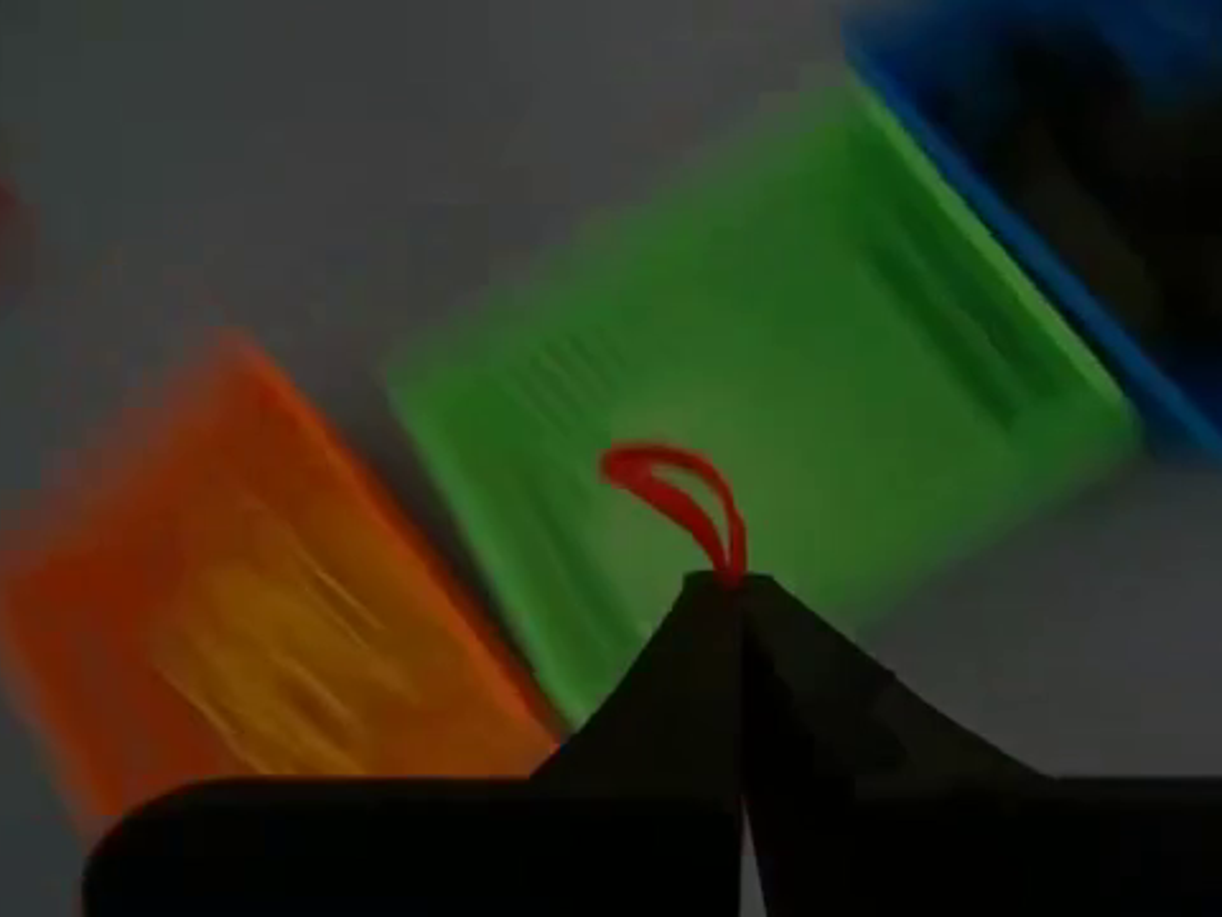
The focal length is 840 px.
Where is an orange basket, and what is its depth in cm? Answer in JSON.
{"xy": [235, 632], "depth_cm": 27.8}
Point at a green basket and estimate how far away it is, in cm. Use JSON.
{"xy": [795, 327], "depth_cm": 26.6}
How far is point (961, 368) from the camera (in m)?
0.243
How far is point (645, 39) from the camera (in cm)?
30.2
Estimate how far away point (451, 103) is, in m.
0.312
